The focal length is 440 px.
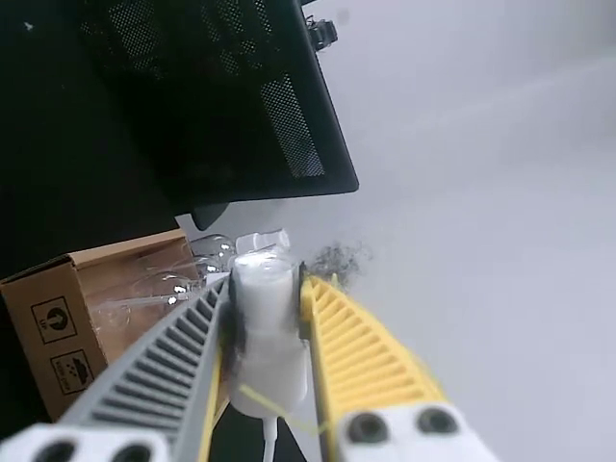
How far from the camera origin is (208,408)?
9.2 cm

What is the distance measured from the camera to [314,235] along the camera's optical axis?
4.564 ft

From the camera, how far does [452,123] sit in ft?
4.428

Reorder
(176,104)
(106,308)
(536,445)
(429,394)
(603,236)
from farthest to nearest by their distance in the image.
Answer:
(603,236) > (536,445) > (176,104) > (106,308) > (429,394)

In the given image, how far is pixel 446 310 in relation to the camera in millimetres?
1001

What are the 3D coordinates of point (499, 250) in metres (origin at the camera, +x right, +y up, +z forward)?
(0.476, -0.060, 1.039)

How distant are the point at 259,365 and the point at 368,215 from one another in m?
1.190

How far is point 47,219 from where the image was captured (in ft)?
1.066

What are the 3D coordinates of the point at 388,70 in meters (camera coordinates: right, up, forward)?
(0.286, 0.488, 1.385)

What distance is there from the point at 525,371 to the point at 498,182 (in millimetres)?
518

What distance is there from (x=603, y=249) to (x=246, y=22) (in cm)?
89.5

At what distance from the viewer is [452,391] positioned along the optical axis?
87.7cm

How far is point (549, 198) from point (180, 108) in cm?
92.5

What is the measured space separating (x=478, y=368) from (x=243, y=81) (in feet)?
2.389

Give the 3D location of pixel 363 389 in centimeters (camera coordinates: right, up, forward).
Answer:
(1.3, -3.3, 8.7)

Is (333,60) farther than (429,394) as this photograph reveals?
Yes

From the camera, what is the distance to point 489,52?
4.313 feet

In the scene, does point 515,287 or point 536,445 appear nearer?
point 536,445

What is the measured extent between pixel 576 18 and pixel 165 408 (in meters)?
1.572

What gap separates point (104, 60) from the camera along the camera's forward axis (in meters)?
0.518

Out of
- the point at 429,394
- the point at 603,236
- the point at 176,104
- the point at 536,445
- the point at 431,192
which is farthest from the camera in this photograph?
the point at 431,192

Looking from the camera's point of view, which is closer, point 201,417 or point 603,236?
point 201,417

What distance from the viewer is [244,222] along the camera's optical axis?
164.8 centimetres
